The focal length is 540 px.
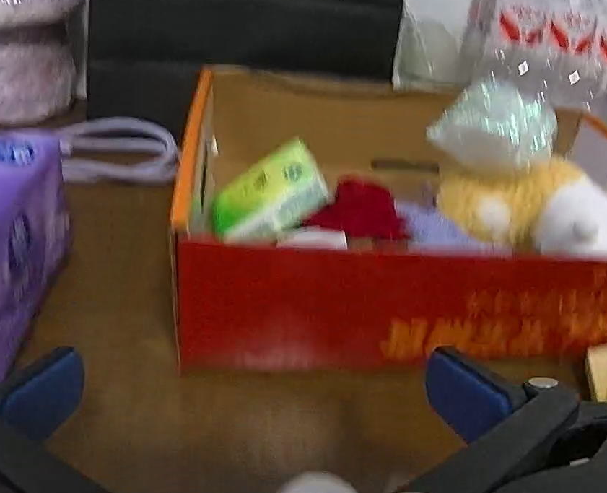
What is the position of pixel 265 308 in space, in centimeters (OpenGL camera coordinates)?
(-1.4, -2.4, -21.0)

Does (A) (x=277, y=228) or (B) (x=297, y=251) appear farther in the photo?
(A) (x=277, y=228)

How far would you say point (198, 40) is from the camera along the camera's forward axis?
0.405 metres

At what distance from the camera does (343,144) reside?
0.417 metres

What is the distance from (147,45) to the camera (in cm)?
40.1

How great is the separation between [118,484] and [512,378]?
0.606 feet

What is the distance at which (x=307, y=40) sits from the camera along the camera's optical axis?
0.413m

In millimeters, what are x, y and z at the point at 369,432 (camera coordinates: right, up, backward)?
(28, -77, -214)

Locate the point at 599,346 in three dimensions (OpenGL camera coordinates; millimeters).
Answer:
(156, -53, -251)

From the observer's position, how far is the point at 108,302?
258mm

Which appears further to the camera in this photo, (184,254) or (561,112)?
(561,112)

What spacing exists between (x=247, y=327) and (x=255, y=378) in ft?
0.099

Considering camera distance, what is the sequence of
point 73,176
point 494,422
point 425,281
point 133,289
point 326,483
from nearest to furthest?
point 494,422
point 326,483
point 425,281
point 133,289
point 73,176

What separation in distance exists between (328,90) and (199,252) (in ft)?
0.787

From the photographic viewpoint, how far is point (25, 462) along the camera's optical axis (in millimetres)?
67

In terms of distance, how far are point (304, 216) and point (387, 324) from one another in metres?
0.088

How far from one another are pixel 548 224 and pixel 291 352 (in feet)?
0.529

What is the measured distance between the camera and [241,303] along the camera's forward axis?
0.680ft

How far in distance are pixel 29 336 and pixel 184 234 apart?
0.105 m

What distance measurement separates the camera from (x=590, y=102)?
1.740 feet

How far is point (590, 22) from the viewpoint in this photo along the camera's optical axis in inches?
18.59

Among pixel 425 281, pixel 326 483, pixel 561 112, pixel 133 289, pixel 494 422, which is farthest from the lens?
pixel 561 112

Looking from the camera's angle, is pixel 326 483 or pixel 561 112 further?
pixel 561 112
